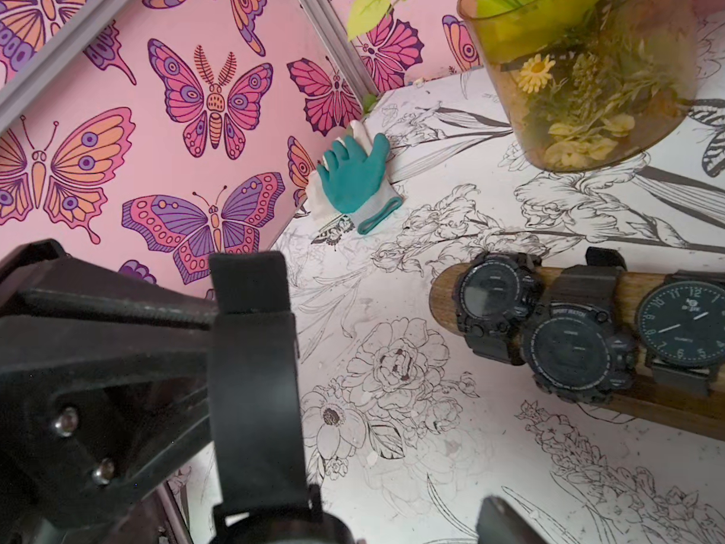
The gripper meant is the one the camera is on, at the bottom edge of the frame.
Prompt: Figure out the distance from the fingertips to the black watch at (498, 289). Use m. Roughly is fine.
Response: ~0.20 m

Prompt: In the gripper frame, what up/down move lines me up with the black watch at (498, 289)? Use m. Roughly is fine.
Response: down by 0.02 m

